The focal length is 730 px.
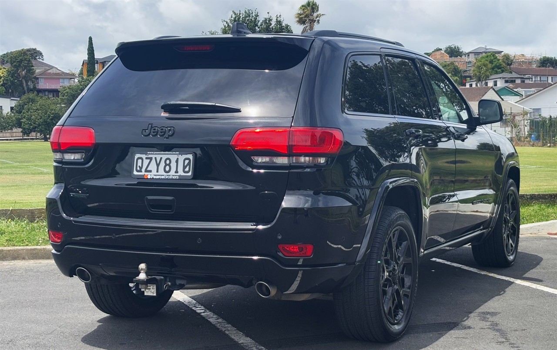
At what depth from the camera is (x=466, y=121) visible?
20.1 feet

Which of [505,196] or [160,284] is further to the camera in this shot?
[505,196]

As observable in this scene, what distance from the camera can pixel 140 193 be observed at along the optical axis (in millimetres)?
4074

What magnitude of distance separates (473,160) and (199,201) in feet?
9.47

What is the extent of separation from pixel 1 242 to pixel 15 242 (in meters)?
0.14

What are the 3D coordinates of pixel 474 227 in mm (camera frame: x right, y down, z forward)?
(1659, 448, 6203)

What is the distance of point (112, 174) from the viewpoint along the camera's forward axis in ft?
13.7

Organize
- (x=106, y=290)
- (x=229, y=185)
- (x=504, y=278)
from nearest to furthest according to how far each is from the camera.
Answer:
(x=229, y=185)
(x=106, y=290)
(x=504, y=278)

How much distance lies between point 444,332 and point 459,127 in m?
1.82

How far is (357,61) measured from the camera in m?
4.57

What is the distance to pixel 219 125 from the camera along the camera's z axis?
398 centimetres

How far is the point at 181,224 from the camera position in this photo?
3.97m

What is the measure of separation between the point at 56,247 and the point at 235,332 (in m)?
1.27

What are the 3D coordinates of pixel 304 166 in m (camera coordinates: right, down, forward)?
(0.14, -0.04, 3.83)

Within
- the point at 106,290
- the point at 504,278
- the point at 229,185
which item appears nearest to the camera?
the point at 229,185

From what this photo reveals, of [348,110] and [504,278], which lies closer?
[348,110]

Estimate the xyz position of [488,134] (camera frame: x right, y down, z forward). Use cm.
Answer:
(188, -36, 652)

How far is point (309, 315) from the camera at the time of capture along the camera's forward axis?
17.3 feet

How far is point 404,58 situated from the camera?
5.35m

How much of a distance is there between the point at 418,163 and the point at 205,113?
1.59m

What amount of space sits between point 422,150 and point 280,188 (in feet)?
5.00

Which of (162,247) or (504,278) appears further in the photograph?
(504,278)

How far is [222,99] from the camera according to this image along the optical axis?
4.08 meters
